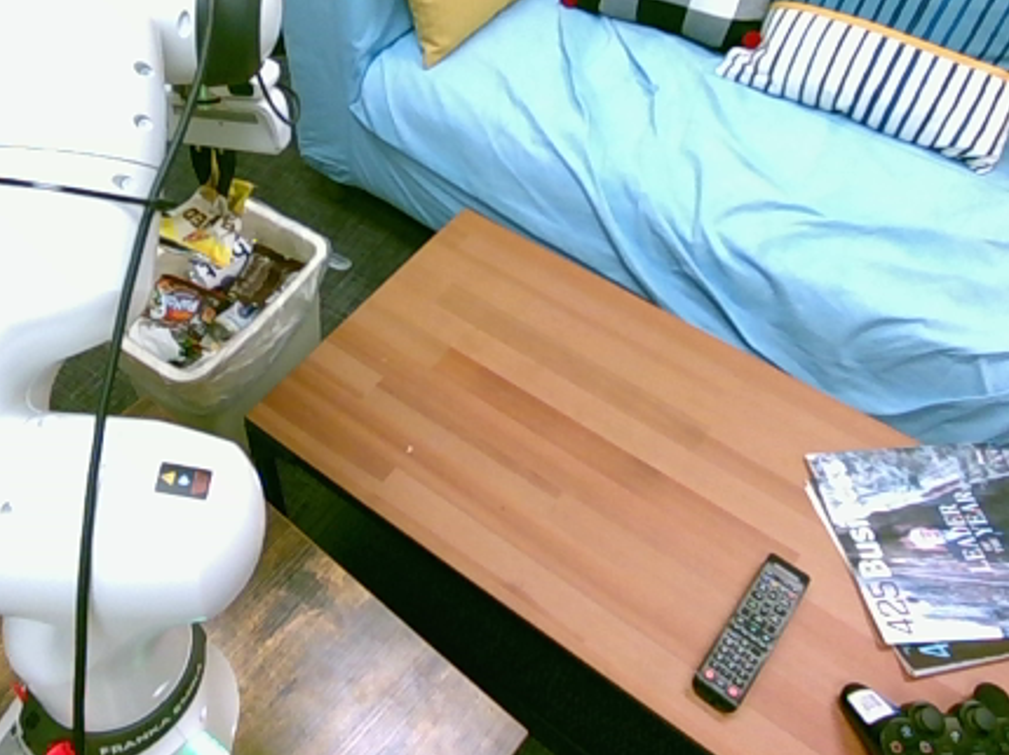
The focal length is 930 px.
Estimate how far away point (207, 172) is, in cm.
119.3
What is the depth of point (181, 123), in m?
1.151
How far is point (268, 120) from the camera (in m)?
1.111
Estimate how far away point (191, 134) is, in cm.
115.7
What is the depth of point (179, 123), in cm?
115.2
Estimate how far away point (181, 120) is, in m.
1.149
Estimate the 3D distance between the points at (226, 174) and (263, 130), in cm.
9.6
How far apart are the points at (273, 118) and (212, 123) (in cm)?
8.5
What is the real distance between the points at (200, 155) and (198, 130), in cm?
4.2
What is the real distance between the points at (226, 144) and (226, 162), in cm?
3.3
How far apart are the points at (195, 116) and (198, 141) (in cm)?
3.5
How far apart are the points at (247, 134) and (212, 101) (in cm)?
5.8
